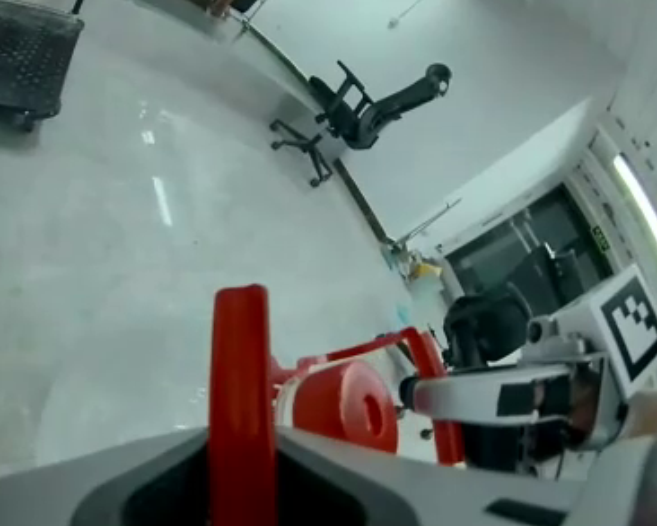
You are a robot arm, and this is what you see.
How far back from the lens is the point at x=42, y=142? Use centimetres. The camera is 47.1 cm from the point at x=42, y=142.
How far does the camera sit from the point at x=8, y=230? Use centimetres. Roughly 31.8 cm from the viewpoint.
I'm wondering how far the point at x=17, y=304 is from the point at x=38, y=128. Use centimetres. roughly 61.0 cm
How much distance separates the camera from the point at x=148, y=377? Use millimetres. 447 mm.
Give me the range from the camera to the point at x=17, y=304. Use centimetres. Roughly 28.4 cm.
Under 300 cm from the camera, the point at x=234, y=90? Yep.
